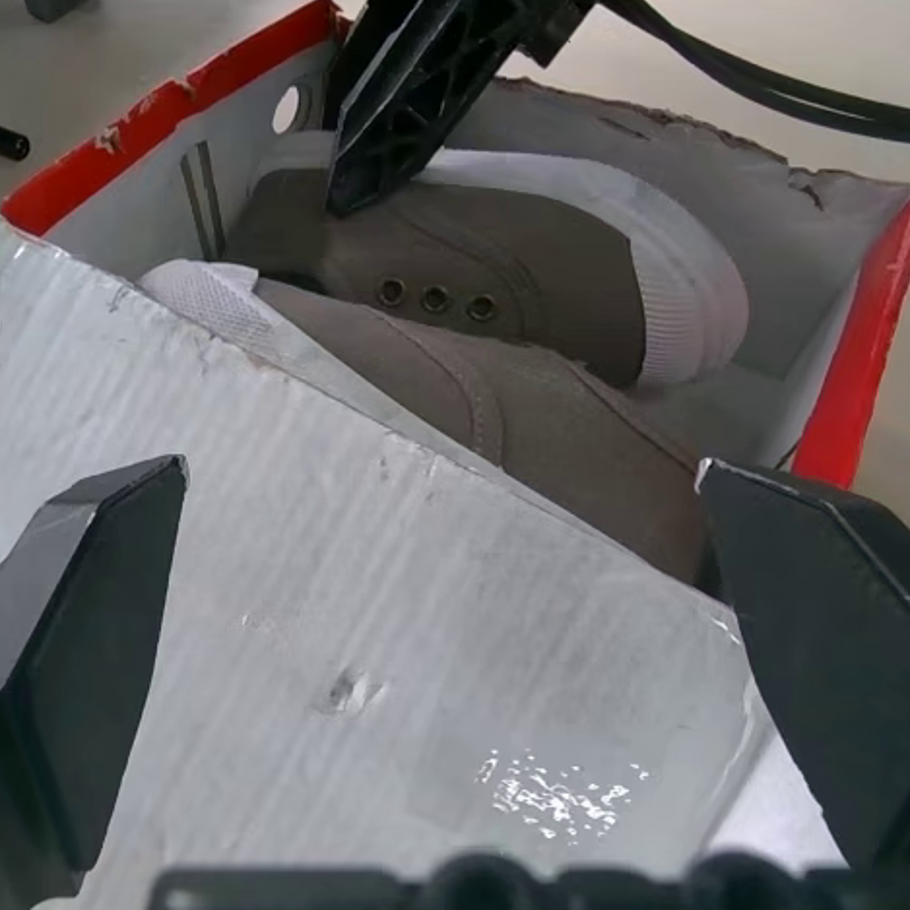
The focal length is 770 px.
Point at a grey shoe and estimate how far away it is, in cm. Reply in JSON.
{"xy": [561, 255], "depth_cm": 19.4}
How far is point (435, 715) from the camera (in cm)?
13.6
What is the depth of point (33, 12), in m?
0.361
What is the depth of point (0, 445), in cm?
16.0
